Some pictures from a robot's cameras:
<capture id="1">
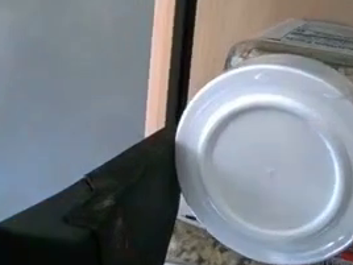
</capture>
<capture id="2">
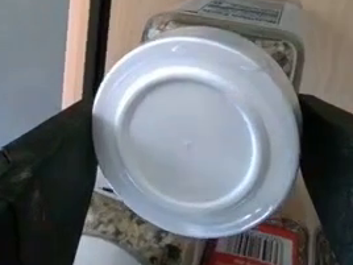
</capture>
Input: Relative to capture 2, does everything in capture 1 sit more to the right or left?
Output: right
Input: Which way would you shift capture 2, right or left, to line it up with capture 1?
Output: right
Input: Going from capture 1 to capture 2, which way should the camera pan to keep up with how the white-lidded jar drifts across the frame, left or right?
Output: left
